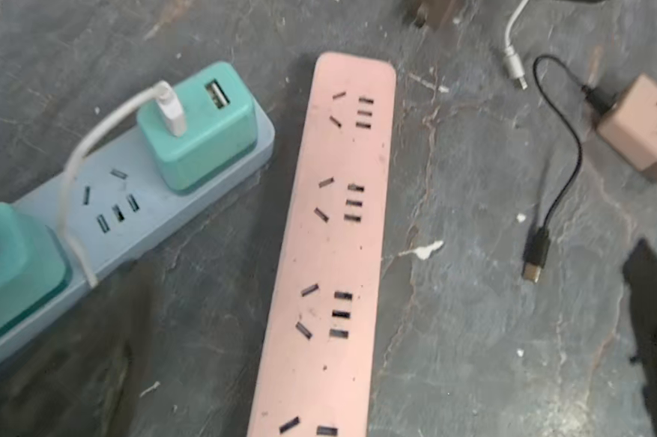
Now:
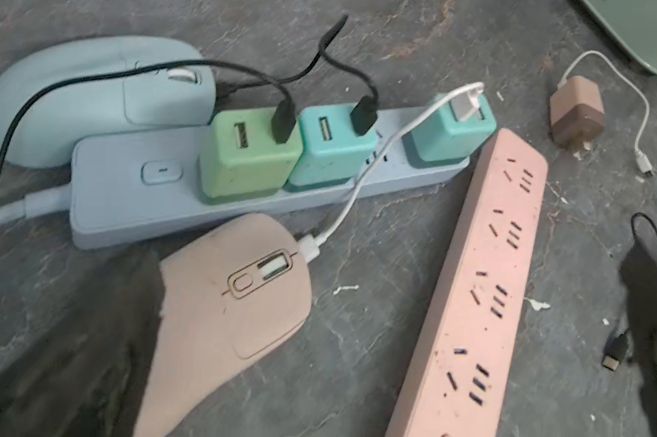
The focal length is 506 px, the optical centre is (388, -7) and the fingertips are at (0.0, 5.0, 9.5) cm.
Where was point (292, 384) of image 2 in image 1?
out of view
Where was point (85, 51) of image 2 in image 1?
out of view
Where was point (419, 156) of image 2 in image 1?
[171, 186]
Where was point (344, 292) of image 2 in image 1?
[141, 402]
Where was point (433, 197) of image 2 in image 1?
[253, 192]
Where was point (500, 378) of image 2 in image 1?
[356, 422]
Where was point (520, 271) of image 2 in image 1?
[369, 250]
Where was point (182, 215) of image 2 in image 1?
out of view
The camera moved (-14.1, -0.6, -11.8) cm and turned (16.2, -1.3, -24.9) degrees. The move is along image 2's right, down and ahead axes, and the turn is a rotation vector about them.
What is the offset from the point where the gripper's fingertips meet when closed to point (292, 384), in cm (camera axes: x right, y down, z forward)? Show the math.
In image 1: out of view, so can't triangulate
Estimated depth ≈ 24.6 cm
Right of the camera ≈ -4.7 cm
Down from the camera ≈ 17.8 cm
From the fingertips = (right, down, depth) - fingertips = (-4.7, 17.8, 24.6) - (0.0, 5.0, 9.5) = (-4.7, 12.8, 15.1) cm
Is that point where the fingertips would close? no
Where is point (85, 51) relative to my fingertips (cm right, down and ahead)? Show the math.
In image 1: out of view, so can't triangulate
Estimated depth ≈ 26.5 cm
Right of the camera ≈ -15.9 cm
Down from the camera ≈ 2.8 cm
From the fingertips = (right, down, depth) - fingertips = (-15.9, 2.8, 26.5) - (0.0, 5.0, 9.5) = (-15.9, -2.2, 17.0) cm
Is that point where the fingertips would close? no
